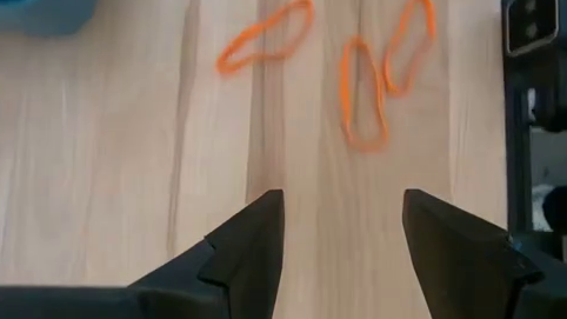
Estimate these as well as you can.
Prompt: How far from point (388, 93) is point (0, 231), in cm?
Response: The distance is about 25.8 centimetres.

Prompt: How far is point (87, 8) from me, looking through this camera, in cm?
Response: It's 23.9 centimetres away.

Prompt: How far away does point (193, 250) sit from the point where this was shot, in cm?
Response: I'd say 7.1 centimetres.

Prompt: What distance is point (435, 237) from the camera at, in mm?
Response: It's about 84 millimetres away.

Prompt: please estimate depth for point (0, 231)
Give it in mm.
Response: It's 236 millimetres away.

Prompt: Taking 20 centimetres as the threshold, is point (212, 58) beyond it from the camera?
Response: yep

